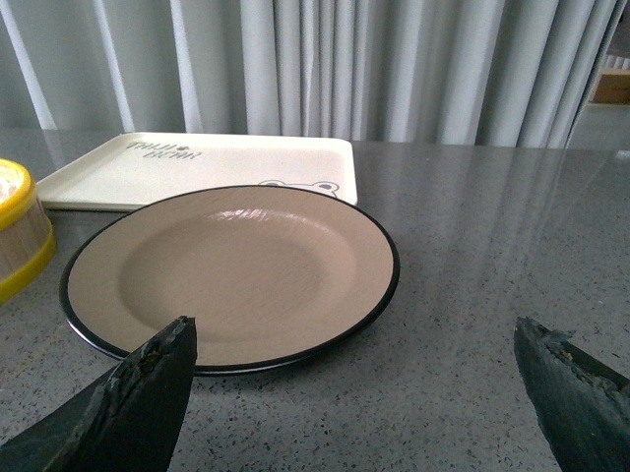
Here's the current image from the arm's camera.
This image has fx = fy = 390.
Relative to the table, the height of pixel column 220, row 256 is 2cm.
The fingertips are 13cm off the table.
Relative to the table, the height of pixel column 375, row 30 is 18cm.
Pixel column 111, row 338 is 5cm above the table.
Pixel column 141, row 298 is 3cm above the table.
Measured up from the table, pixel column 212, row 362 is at 5cm.
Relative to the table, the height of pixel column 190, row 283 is 2cm.
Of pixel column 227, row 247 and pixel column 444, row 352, pixel column 227, row 247 is higher.
